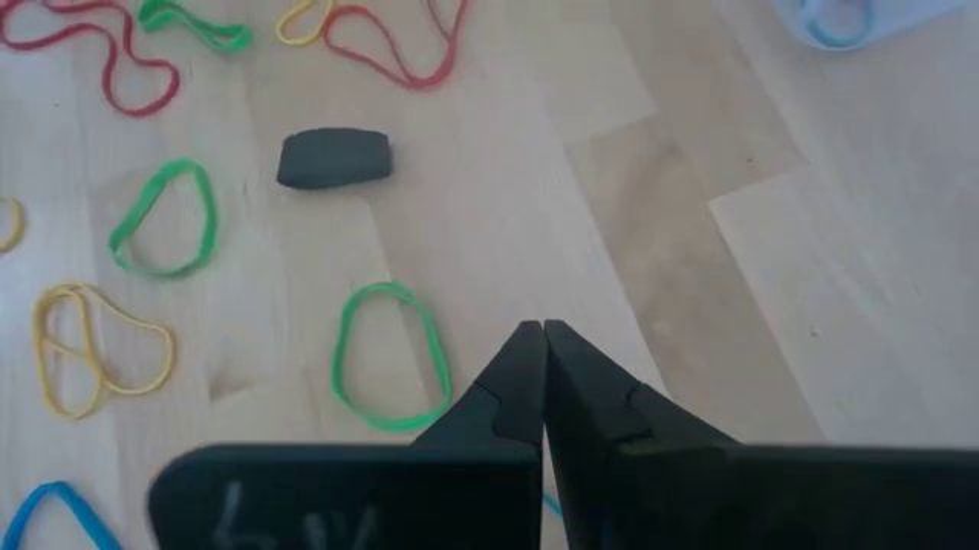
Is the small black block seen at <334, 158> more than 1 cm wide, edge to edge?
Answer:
yes
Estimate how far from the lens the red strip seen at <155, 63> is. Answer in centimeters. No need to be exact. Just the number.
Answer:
27
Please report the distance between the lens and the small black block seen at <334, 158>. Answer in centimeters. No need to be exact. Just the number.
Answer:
22
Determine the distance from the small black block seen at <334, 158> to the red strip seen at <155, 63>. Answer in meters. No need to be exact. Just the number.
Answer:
0.14
